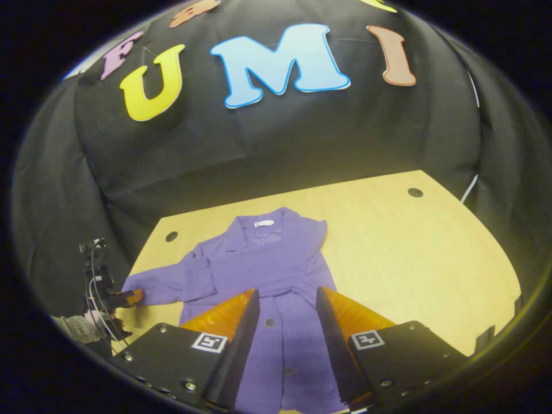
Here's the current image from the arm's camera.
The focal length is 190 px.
Prompt: Tell me if the table at (x=406, y=252) is beyond 21 inches from the camera.
A. Yes B. No
Response: B

Prompt: i need the depth for the spot at pixel (x=250, y=276)
A. 15 inches B. 23 inches
Response: A

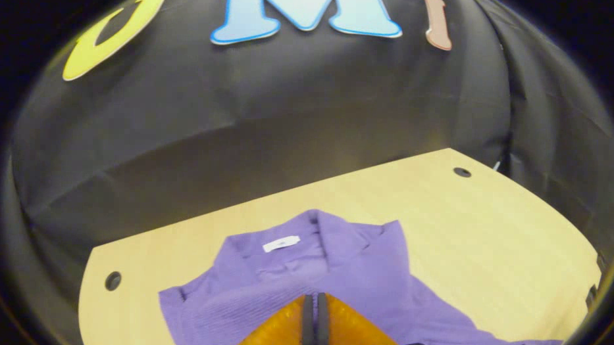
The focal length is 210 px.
Prompt: Tell me if the spot at pixel (x=165, y=197) is beyond 20 inches from the camera.
A. No B. Yes
Response: A

Prompt: i need the depth for the spot at pixel (x=177, y=112)
A. 7 inches B. 12 inches
Response: B

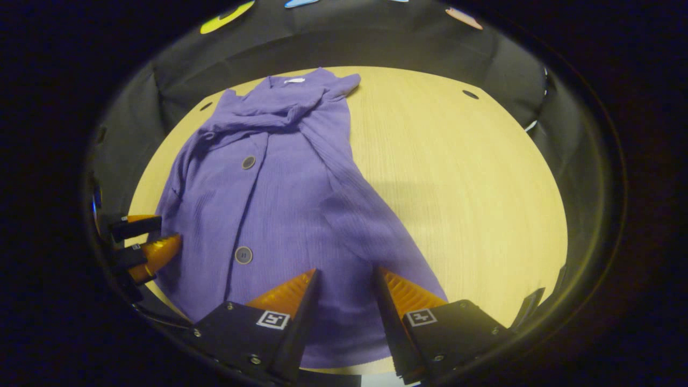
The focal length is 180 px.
Prompt: Tell me if the table at (x=457, y=178) is beyond 16 inches from the camera.
A. Yes B. No
Response: B

Prompt: i need the depth for the spot at pixel (x=373, y=211)
A. 3 inches B. 6 inches C. 14 inches D. 1 inch
Response: B

